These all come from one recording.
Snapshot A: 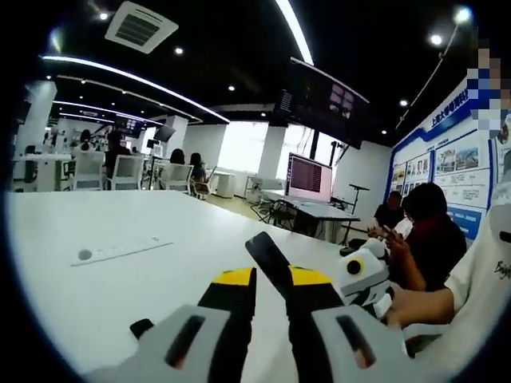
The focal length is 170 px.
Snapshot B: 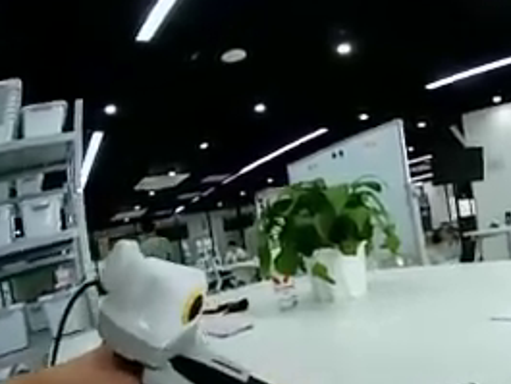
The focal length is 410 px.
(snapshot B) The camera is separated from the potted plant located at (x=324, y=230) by 2.8 feet.
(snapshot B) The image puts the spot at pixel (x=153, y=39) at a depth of 9.5 feet.
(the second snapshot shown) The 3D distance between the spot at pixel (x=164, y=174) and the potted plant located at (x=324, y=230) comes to 18.9 feet.
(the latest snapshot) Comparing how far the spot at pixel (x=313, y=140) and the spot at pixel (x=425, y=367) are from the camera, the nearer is the spot at pixel (x=425, y=367).
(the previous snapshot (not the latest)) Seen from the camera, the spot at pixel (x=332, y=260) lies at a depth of 1.6 feet.
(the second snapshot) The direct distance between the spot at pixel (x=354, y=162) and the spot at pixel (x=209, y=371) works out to 5.5 feet.
